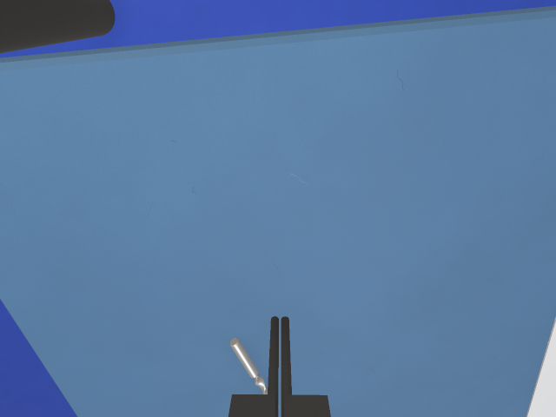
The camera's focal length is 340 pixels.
(1) Measure the straight-line distance from the surface at x=495, y=186 to the surface at x=504, y=377.
Solution: Roughly 146 millimetres
(2) From the camera, how far is the surface at x=307, y=286?
Solution: Roughly 153 millimetres
(3) Does the surface at x=39, y=381 sit beyond the 2900 millimetres mark from the camera? Reply YES or NO.
Solution: NO
(4) Compare the depth of the surface at x=178, y=184 and the surface at x=504, y=377; which is closer to the camera?
Solution: The surface at x=178, y=184
(5) distance from camera to the surface at x=422, y=45?
Solution: Roughly 110 millimetres
(6) what's the real distance the surface at x=388, y=313 to the surface at x=307, y=286
Solution: Roughly 48 millimetres
(7) What distance separates the surface at x=388, y=313 from the camera?
Solution: Roughly 170 millimetres
